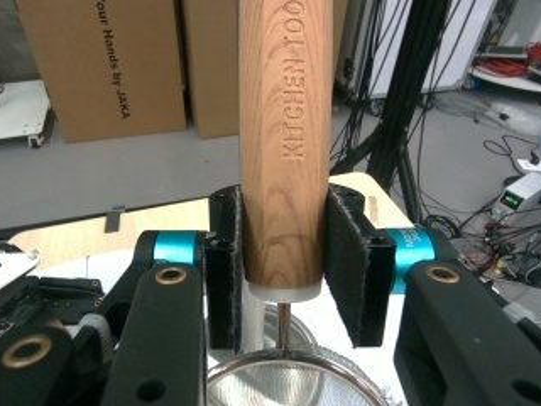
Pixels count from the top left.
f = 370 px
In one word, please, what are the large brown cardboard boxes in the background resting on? Floor
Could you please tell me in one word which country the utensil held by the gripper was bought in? Unknown
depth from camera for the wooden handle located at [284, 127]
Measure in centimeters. 9.5 cm
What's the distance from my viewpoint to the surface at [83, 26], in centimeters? 149.5 cm
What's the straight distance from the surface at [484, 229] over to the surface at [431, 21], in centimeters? 84.1 cm
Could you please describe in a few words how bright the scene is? Evenly and fairly brightly lit
